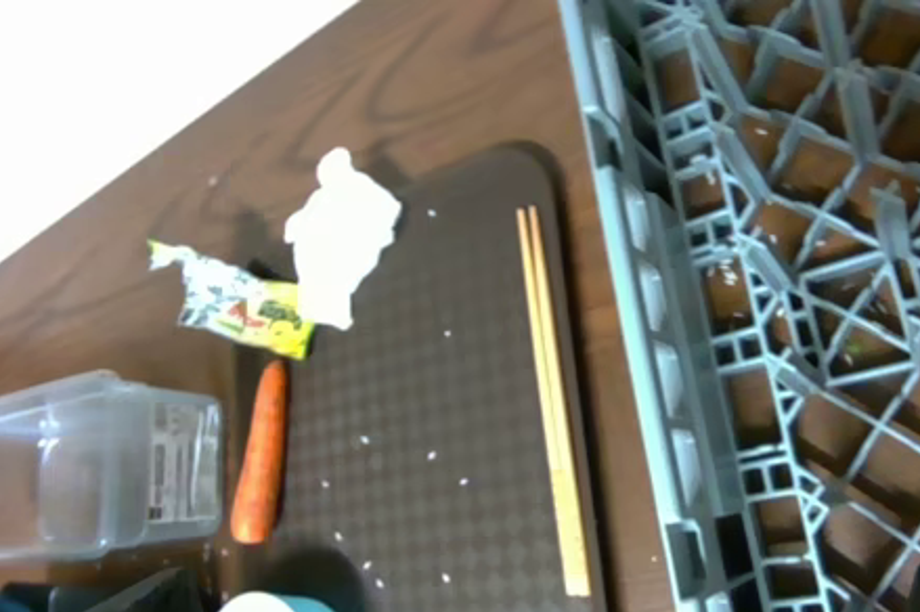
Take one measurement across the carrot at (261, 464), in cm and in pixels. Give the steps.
Actual span ≈ 13.6 cm
Edges: (248, 544), (279, 362)
Span in the image = sqrt((279 - 248)^2 + (544 - 362)^2) = 185 px
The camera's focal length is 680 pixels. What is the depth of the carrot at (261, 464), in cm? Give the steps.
Distance from the camera = focal length * actual span / span in the image = 680 * 13.6 / 185 = 50.0 cm
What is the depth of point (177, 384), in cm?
59.8
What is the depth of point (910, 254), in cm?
31.2
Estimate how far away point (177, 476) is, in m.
0.512
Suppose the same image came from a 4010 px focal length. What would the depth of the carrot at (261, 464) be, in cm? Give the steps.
Distance from the camera = focal length * actual span / span in the image = 4010 * 13.6 / 185 = 294.8 cm
